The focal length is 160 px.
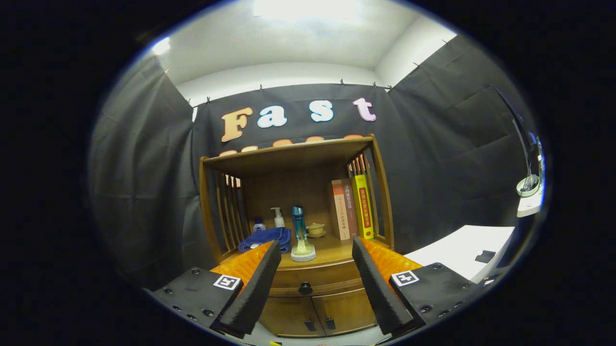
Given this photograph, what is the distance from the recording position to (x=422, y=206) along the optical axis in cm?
118.4

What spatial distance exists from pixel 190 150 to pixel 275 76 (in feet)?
4.877

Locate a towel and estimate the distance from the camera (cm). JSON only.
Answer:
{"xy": [265, 237], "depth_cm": 57.8}

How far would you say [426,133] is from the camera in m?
1.148

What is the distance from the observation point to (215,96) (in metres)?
1.437

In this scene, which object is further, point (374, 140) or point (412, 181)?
point (412, 181)

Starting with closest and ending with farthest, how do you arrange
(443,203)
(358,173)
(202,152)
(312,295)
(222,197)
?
(312,295)
(222,197)
(358,173)
(443,203)
(202,152)

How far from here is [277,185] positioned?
2.807 ft

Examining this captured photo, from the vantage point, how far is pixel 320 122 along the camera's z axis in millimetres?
1347

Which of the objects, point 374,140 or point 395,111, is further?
point 395,111

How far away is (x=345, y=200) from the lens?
656 mm

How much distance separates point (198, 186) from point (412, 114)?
2.201 metres

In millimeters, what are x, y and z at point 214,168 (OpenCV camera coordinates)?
(-393, -50, 543)

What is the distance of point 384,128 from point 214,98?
2.019 metres

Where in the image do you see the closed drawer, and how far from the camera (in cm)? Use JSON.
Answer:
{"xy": [313, 278], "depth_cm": 38.7}

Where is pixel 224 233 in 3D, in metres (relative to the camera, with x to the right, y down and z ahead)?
(-0.348, 0.245, 0.518)

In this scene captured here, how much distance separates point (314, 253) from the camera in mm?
465

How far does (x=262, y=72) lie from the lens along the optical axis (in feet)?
5.362

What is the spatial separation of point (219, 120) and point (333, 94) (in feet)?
4.033
